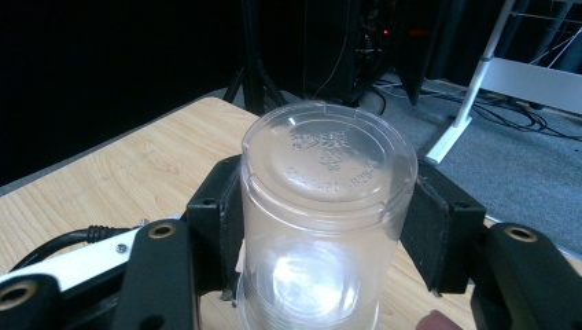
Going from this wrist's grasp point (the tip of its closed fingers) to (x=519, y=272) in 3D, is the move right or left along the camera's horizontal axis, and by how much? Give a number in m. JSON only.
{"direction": "right", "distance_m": 0.035}

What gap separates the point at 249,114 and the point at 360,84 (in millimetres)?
1332

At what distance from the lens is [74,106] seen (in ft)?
3.418

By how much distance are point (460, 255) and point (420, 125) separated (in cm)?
173.6

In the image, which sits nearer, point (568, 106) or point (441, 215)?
point (441, 215)

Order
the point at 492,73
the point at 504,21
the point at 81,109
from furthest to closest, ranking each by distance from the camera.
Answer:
the point at 492,73, the point at 504,21, the point at 81,109

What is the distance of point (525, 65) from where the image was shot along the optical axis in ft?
4.168

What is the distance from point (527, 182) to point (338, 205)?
1.598 m

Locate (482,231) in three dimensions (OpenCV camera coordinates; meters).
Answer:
(0.047, 0.017, 0.073)

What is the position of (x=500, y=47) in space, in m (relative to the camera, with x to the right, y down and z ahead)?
(1.142, -0.636, 1.612)

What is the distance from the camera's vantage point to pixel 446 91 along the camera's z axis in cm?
189.8

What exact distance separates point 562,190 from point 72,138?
1966 mm

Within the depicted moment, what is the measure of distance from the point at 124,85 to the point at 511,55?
6.310 ft

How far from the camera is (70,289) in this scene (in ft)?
0.370

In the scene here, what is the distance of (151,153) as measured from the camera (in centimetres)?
49.8

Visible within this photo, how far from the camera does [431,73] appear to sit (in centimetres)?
200.3

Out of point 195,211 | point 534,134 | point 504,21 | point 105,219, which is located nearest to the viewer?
point 195,211

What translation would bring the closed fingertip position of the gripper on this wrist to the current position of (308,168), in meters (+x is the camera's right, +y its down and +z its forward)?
(-0.004, -0.005, -0.026)

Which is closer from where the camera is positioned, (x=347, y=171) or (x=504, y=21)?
(x=347, y=171)

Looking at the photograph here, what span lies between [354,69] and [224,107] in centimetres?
121.5

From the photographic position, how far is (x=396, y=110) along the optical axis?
5.821 ft

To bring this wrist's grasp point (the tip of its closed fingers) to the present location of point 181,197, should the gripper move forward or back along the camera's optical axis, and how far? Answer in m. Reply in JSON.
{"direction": "forward", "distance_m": 0.310}

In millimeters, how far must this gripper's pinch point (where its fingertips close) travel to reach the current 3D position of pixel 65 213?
430

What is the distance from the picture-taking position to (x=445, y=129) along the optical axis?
5.315 ft

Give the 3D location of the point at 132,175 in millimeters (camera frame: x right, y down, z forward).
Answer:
(-243, 17, 458)

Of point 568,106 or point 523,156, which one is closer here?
point 568,106

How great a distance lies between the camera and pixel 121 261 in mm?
126
